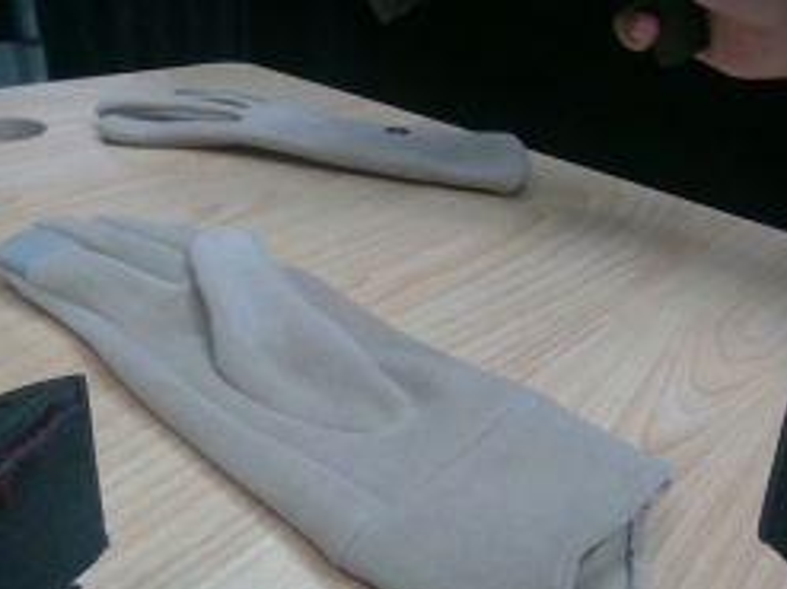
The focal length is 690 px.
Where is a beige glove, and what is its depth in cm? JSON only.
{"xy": [195, 119], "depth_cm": 39.7}
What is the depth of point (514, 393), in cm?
21.7
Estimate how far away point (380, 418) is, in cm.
20.3
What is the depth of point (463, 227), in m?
0.339
